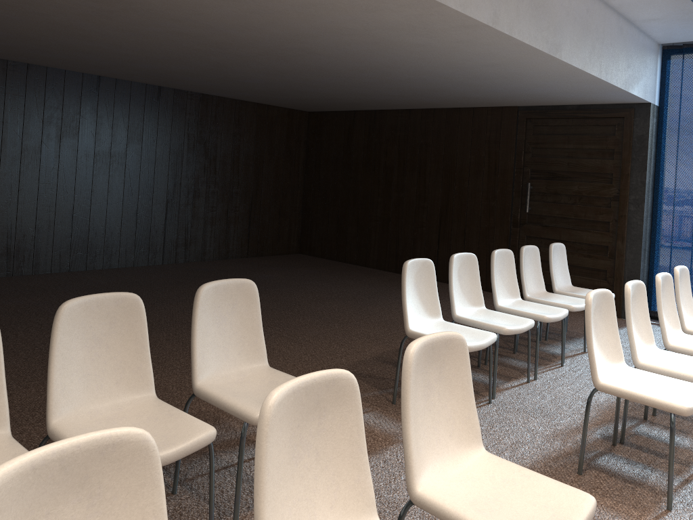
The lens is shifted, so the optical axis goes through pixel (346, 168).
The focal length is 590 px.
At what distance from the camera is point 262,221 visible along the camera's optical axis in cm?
960

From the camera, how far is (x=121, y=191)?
25.5 ft

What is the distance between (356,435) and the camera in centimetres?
167

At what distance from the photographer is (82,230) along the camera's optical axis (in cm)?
742

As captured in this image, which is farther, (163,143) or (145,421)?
(163,143)

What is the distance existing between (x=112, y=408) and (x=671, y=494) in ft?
8.19

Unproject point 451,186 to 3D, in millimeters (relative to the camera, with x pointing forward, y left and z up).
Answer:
(8306, -1464, -254)

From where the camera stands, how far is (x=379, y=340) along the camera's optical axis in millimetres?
5180

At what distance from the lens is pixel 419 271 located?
159 inches

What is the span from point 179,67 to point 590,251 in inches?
204

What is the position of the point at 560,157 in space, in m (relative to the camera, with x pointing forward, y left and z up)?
(7.35, -2.66, 0.14)

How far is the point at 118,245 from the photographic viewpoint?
7.78m

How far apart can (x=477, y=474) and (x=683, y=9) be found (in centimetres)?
502

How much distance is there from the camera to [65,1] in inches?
156

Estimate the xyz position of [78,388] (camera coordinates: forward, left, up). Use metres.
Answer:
(2.25, 1.02, -0.83)

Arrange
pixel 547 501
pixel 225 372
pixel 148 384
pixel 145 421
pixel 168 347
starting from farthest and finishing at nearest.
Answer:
pixel 168 347, pixel 225 372, pixel 148 384, pixel 145 421, pixel 547 501

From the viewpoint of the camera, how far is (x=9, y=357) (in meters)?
4.15

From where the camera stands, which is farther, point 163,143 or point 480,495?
point 163,143

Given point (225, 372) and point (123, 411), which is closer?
point (123, 411)

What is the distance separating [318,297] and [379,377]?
2610mm

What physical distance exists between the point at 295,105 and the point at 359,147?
1.21 m

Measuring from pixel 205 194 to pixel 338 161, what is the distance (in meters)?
2.25

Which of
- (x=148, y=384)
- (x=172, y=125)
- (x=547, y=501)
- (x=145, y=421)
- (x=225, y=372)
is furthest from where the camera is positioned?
(x=172, y=125)
